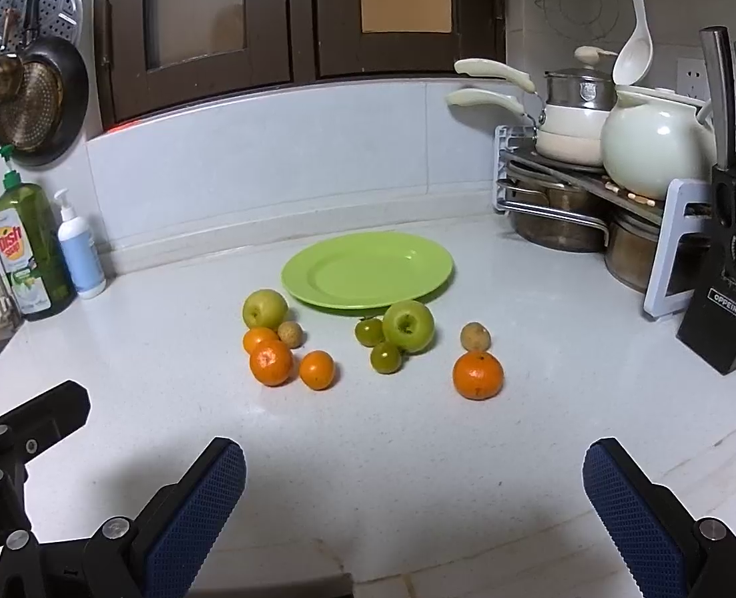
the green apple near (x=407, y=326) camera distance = 14.8 inches
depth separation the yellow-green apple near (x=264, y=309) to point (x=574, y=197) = 4.1 inches
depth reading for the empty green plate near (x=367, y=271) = 21.5 inches
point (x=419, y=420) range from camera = 12.4 inches
